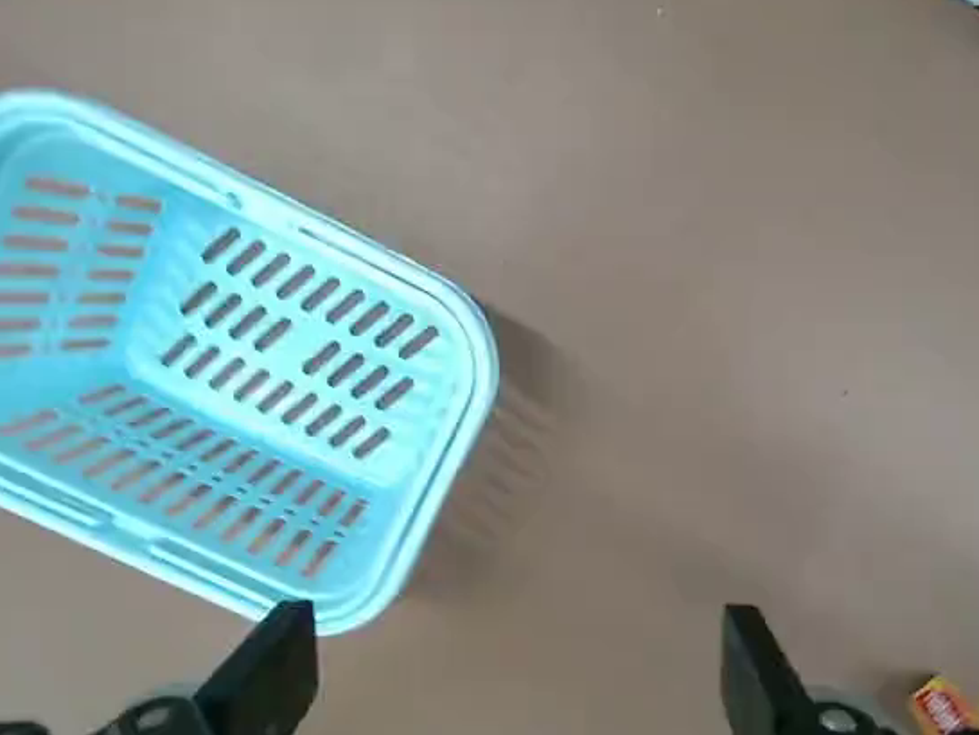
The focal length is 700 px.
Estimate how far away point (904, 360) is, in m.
0.57
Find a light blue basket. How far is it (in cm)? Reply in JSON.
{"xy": [239, 398], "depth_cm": 57.7}
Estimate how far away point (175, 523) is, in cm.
43.7
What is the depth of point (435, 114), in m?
0.54
